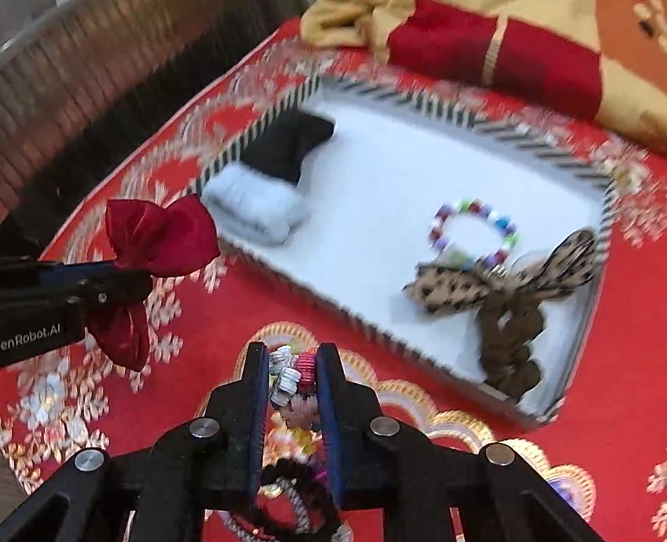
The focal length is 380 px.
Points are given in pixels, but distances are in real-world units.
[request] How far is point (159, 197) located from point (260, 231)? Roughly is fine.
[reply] 15 cm.
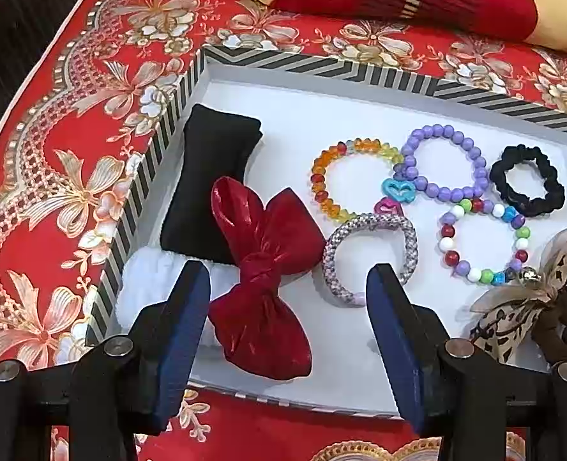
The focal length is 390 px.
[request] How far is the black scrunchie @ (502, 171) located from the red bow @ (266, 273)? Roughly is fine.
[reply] 19 cm.
